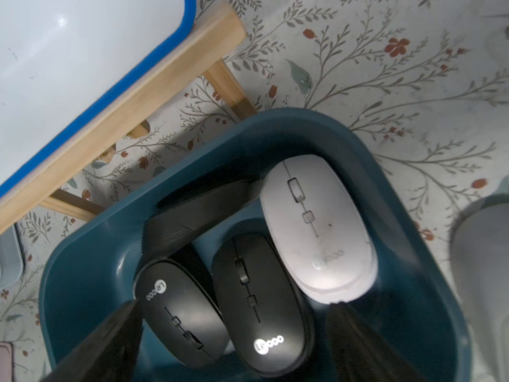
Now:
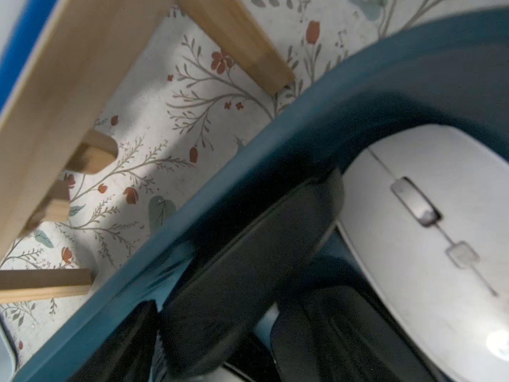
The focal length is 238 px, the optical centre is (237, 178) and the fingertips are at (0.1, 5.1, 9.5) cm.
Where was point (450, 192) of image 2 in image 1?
[311, 188]
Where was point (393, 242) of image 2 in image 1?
[282, 208]
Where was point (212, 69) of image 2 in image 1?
[213, 97]
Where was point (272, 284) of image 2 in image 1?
[212, 219]
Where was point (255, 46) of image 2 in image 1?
[234, 93]
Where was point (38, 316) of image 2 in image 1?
[50, 237]
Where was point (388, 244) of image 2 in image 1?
[279, 209]
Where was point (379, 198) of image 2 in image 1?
[281, 186]
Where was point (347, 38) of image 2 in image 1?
[289, 100]
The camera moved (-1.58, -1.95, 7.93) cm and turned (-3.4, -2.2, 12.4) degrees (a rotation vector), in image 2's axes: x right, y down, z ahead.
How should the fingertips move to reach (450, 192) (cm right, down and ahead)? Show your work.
In image 1: (311, 188)
Lens distortion: small
Corrected for the turn = (311, 188) rotated by (3.4, 2.2, -12.4) degrees = (320, 157)
Disparity in x = 320 − 450 = -130 px
Pixels from centre = 320 − 237 = 83 px
Depth = (focal length × move right − pixels from centre × move ahead) ÷ disparity = (238 × (-1.58) − 83 × 7.93) ÷ (-130) = (-376.04 − 658.19) ÷ (-130) = -1034.23 ÷ (-130) = 8.0 cm
Right of the camera = (x − centre x) × depth ÷ focal length = (450 − 237) × 8.0 ÷ 238 = 7.2 cm
Down from the camera = (y − centre y) × depth ÷ focal length = (192 − 178) × 8.0 ÷ 238 = 0.5 cm
From the fingertips = (right, down, depth) − fingertips = (7.2, 0.5, 8.0) − (0.1, 5.1, 9.5) = (7.1, -4.6, -1.5) cm
Would the fingertips close on that exact spot? no
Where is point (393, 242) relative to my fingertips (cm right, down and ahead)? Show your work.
In image 1: (282, 208)
Lens distortion: small
Corrected for the turn = (282, 208) rotated by (3.4, 2.2, -12.4) degrees = (295, 183)
Disparity in x = 295 − 393 = -98 px
Pixels from centre = 295 − 237 = 58 px
Depth = (focal length × move right − pixels from centre × move ahead) ÷ disparity = (238 × (-1.58) − 58 × 7.93) ÷ (-98) = (-376.04 − 459.94) ÷ (-98) = -835.98 ÷ (-98) = 8.5 cm
Right of the camera ≈ 5.6 cm
Down from the camera ≈ 2.1 cm
From the fingertips = (right, down, depth) − fingertips = (5.6, 2.1, 8.5) − (0.1, 5.1, 9.5) = (5.5, -3.0, -1.0) cm
Would the fingertips close on that exact spot? no
